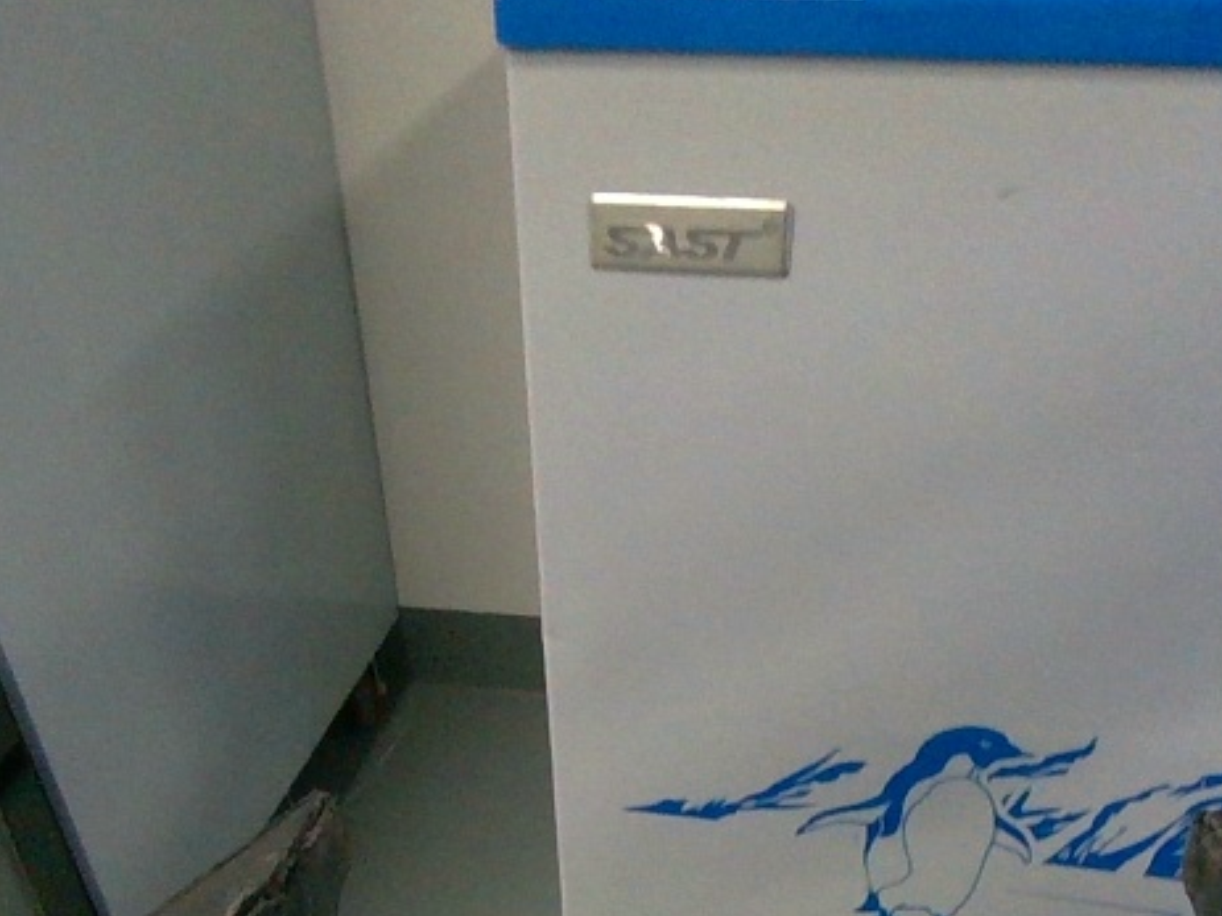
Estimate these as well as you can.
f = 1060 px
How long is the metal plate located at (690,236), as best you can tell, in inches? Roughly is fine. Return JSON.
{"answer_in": 3}
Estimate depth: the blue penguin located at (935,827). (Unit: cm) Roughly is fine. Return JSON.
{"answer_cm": 48}
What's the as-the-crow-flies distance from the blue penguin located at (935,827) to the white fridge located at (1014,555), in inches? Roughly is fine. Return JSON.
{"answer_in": 6}
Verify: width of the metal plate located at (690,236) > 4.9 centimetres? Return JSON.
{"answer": false}
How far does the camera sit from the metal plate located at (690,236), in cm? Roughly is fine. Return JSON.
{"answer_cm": 36}
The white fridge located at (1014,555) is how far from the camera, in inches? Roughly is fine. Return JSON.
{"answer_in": 16}
